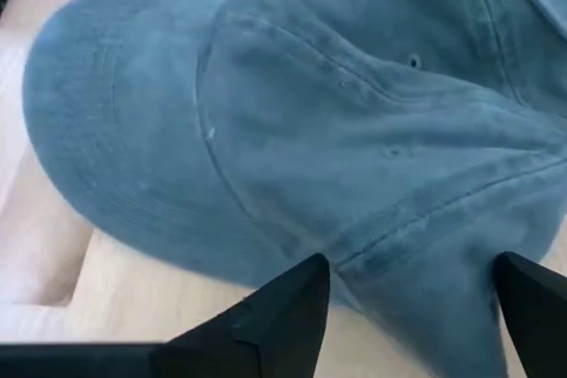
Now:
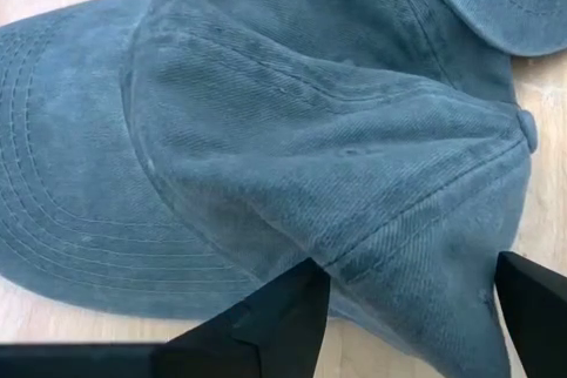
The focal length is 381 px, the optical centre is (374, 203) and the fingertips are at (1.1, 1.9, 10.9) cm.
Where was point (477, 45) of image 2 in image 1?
[550, 49]
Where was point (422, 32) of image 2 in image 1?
[493, 33]
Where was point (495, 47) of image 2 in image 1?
out of view
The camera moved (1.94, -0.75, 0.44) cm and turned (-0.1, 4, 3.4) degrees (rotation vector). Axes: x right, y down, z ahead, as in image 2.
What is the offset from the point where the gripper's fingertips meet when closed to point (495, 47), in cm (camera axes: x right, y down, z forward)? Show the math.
Match in image 1: out of view, so can't triangulate
Depth ≈ 14.8 cm
Right of the camera = (x − centre x) × depth / focal length = (495 − 374) × 14.8 / 381 = 4.7 cm
Down from the camera = (y − centre y) × depth / focal length = (47 − 203) × 14.8 / 381 = -6.1 cm
From the fingertips = (right, down, depth) − fingertips = (4.7, -6.1, 14.8) − (1.1, 1.9, 10.9) = (3.6, -8.0, 3.9) cm
Would the fingertips close on that exact spot? no
